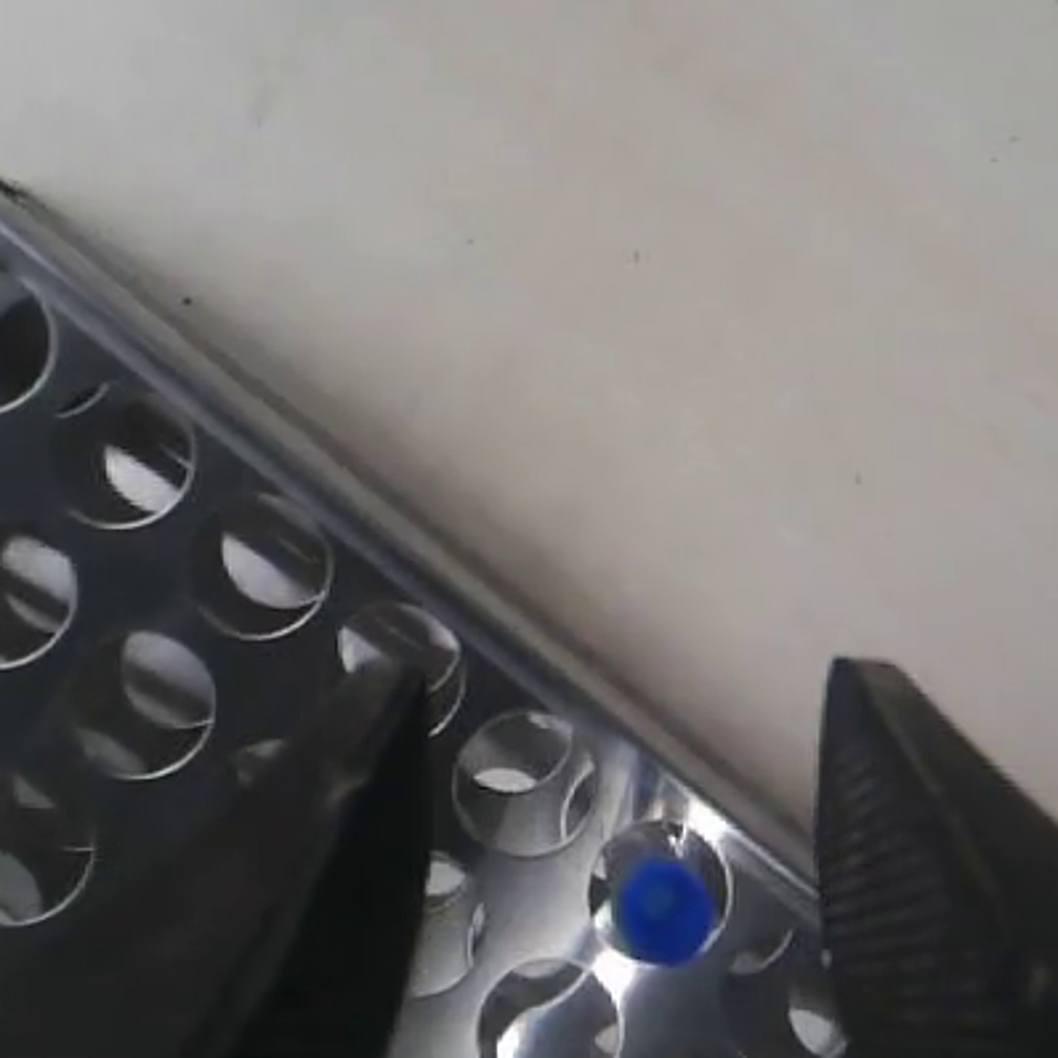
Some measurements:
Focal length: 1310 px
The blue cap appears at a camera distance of 16 centimeters.
